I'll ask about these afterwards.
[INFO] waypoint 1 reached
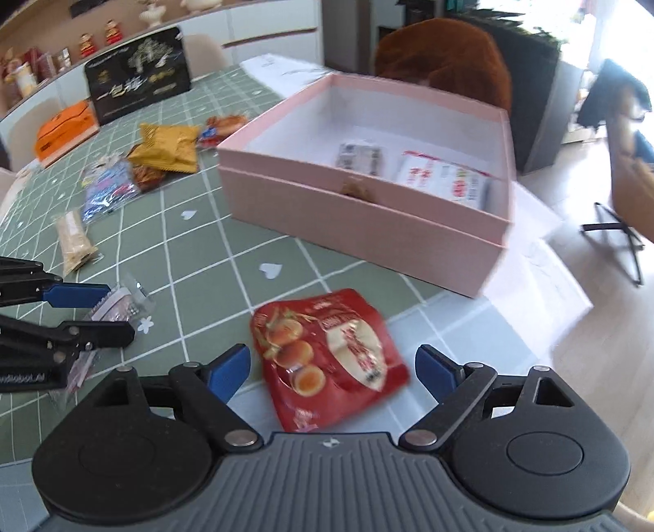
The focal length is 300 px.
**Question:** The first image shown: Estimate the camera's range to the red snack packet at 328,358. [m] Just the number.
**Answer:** 0.131

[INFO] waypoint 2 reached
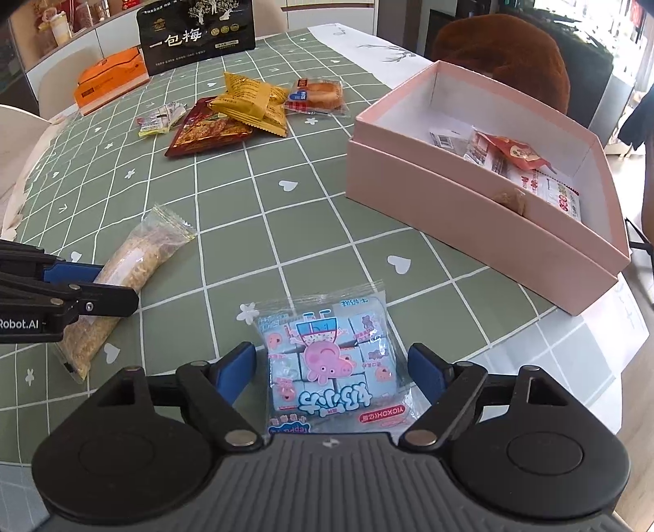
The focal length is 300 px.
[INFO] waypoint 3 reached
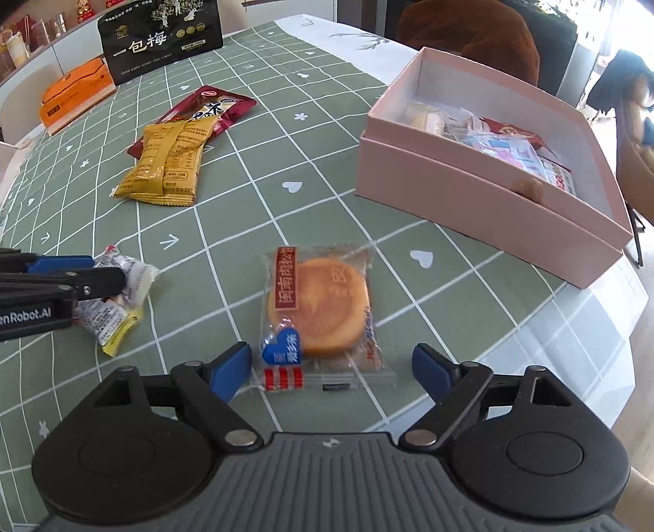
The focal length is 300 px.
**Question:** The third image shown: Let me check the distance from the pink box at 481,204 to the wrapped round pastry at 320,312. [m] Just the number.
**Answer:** 0.121

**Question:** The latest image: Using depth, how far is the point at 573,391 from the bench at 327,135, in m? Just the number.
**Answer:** 0.287

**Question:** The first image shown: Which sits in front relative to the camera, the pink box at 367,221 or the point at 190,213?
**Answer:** pink box at 367,221

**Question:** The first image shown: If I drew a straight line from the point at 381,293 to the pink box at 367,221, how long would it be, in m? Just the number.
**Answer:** 0.047

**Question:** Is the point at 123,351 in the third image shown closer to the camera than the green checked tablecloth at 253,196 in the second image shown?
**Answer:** yes

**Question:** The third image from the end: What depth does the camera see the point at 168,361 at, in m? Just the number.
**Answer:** 0.169

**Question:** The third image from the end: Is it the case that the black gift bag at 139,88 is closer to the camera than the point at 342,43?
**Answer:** yes

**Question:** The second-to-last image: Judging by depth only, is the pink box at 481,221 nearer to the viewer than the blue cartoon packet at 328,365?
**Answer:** no

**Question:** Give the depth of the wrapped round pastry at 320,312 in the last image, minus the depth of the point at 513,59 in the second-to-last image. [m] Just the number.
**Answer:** -0.444

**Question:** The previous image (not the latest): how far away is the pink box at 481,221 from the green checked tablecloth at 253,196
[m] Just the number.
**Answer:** 0.167

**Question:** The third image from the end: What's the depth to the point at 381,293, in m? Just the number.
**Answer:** 0.196

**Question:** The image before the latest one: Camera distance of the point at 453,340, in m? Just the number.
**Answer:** 0.166

